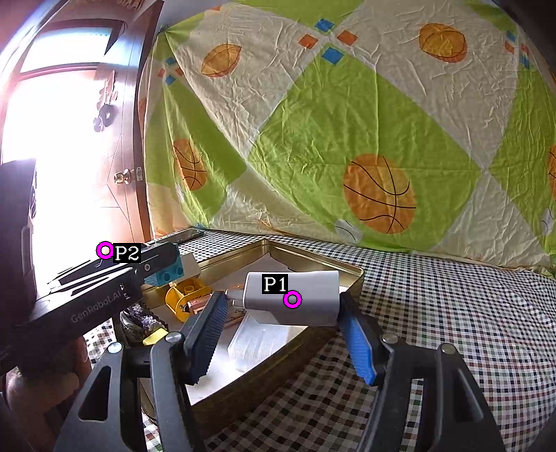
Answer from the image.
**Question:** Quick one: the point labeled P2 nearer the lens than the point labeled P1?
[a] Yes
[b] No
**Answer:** [b] No

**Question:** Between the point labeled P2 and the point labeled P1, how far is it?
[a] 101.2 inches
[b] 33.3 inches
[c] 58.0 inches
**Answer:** [c] 58.0 inches

